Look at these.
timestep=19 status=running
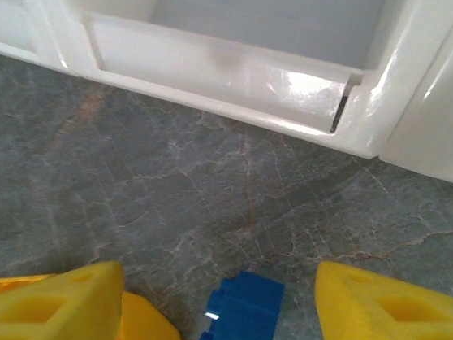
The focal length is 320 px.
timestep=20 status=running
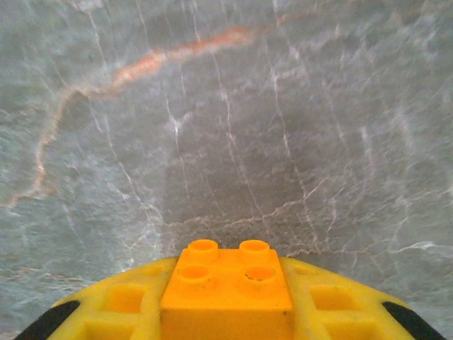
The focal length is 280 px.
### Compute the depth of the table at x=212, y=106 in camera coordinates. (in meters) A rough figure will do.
around 0.10 m

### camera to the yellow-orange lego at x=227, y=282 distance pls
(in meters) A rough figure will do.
around 0.07 m

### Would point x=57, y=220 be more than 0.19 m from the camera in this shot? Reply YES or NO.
NO

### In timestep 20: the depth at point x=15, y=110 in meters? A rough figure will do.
around 0.11 m

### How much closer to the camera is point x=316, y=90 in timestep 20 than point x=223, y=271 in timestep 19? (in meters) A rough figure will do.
0.05 m

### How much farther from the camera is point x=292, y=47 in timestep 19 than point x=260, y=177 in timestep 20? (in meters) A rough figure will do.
0.03 m

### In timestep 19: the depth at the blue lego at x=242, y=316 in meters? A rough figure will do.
around 0.11 m

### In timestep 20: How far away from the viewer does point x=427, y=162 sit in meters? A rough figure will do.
around 0.09 m

